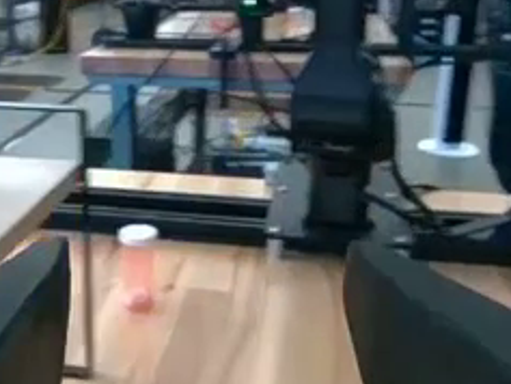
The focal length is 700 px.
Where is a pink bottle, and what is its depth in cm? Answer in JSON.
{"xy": [136, 234], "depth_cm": 53.1}
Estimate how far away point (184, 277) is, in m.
0.587
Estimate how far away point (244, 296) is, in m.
0.553
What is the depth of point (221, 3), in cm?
211.4
